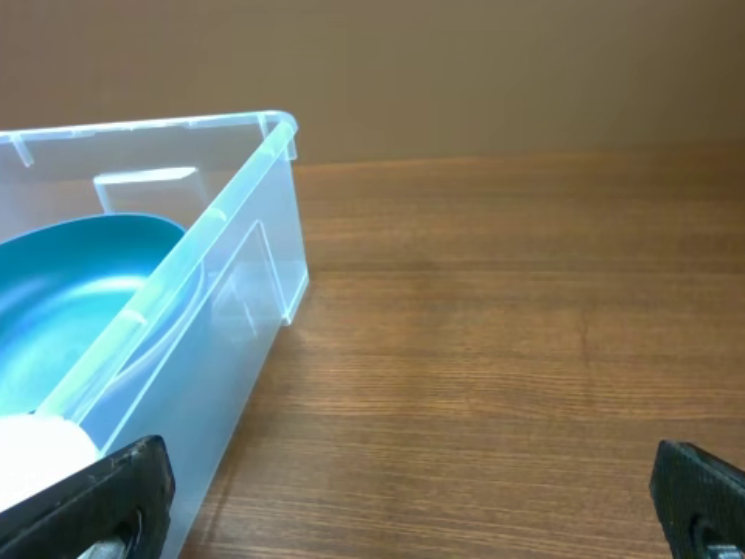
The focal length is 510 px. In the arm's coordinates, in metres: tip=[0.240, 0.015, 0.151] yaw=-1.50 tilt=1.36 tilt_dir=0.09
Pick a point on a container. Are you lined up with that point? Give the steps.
Container: at (159, 381)
Where the gripper would land if lowered vertically: below the image
Gap right in the image ≈ -0.123 m
Gap up in the image ≈ 0.092 m
Image right, in the arm's axes = (cos(yaw), sin(yaw)) = (cos(-1.50), sin(-1.50)) = (0.071, -0.997)
Image up, in the arm's axes = (-sin(yaw), cos(yaw)) = (0.997, 0.071)
Move = gap right · image right + gap up · image up = -0.123 · (0.071, -0.997) + 0.092 · (0.997, 0.071) = (0.083, 0.129) m
Goal = tip + move = (0.240, 0.015) + (0.083, 0.129) = (0.323, 0.144) m
Distance to move = √(0.083² + 0.129²) = 0.153 m
Lined up (within 0.02 m)? 0.153 ≥ 0.02, so no
